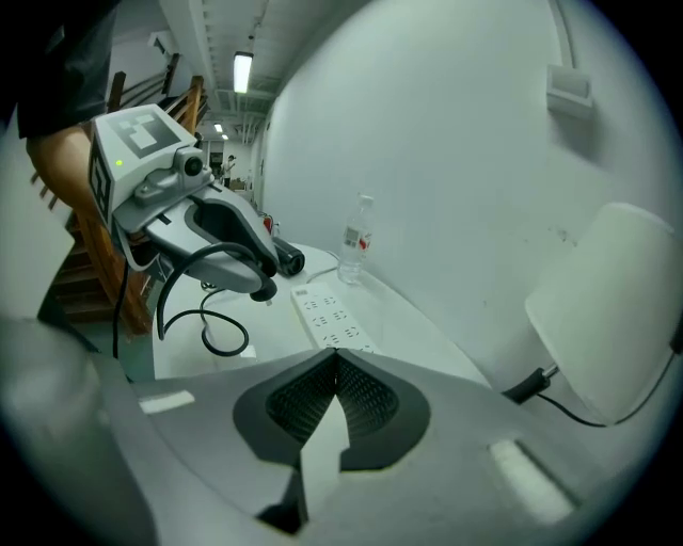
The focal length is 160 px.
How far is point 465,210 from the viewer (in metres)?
0.275

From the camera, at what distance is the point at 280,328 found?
0.919 ft

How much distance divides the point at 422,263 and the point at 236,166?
6.409m

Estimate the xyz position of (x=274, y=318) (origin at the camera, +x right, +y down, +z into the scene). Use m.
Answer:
(-0.129, 0.093, 0.297)

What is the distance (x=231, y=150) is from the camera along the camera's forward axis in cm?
394.8

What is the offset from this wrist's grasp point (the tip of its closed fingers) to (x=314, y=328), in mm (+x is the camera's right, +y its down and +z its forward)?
(-37, 45, 155)

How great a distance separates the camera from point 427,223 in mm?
357

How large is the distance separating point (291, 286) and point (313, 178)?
0.739 meters

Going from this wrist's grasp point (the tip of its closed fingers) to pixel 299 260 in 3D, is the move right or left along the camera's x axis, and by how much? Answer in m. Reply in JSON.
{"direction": "left", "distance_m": 0.099}

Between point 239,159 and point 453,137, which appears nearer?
point 453,137

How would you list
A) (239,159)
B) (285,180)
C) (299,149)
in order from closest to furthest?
(299,149) < (285,180) < (239,159)

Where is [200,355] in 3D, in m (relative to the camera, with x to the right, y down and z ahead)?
(-0.230, 0.139, 0.196)

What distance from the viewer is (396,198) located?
422 mm

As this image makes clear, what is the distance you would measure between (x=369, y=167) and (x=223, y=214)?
1.652 feet

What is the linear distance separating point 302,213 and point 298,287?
2.689 ft

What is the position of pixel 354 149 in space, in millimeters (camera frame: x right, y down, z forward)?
(55, -465, 529)

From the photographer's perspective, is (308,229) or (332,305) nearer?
(332,305)

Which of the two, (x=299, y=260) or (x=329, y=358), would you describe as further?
(x=299, y=260)

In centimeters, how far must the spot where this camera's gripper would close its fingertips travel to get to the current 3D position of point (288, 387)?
4.9

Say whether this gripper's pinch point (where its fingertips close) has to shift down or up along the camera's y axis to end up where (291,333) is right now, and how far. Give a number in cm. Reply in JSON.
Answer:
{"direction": "down", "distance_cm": 6.1}

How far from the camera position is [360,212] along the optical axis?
35.8cm

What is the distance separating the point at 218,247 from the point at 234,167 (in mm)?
6438

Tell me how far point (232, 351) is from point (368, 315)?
280mm

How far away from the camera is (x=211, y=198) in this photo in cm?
11.9

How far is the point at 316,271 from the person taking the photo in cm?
46.3

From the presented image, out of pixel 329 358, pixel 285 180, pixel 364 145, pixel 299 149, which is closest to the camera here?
pixel 329 358

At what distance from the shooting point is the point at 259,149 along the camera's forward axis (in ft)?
9.770
